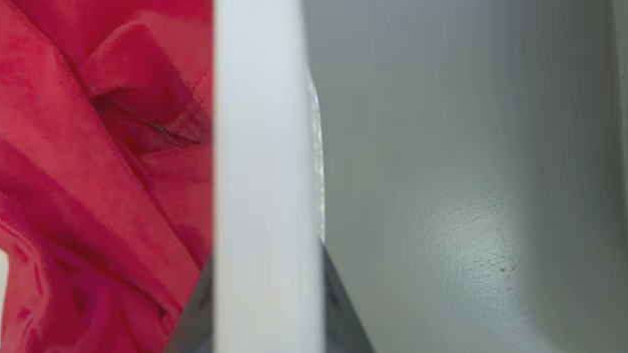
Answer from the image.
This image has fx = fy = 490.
Estimate, in the real 3D scene, the distance from the spot at pixel [181, 124] to the spot at pixel [156, 164]. In centimetres, please. Reply in plain English.
Answer:
The Euclidean distance from the spot at pixel [181, 124] to the spot at pixel [156, 164] measures 1.9 centimeters.
Which is farther away in this picture, the spot at pixel [548, 300] or the spot at pixel [102, 89]? Reply in plain English.
Answer:
From the camera's viewpoint, the farther of the spot at pixel [548, 300] and the spot at pixel [102, 89] is the spot at pixel [548, 300].
How far away from the viewer does the spot at pixel [156, 164] sit, in centimetres? Reply in plain English.
Answer:
The spot at pixel [156, 164] lies at roughly 17.7 centimeters from the camera.
